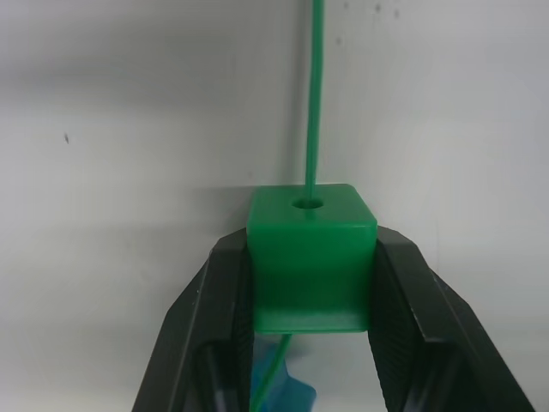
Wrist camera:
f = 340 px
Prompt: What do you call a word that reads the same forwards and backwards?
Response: A palindrome

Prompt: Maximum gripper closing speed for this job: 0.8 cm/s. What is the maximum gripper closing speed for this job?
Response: 0.8 cm/s

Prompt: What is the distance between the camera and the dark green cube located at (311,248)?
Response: 7.4 centimetres

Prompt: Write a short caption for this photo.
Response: Gripper holding a threaded green block

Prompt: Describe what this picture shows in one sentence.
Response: Two dark gripper fingers hold a green block threaded on a green string above a pale surface, with a blue object partly visible below it.

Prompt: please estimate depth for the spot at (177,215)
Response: 9.7 centimetres

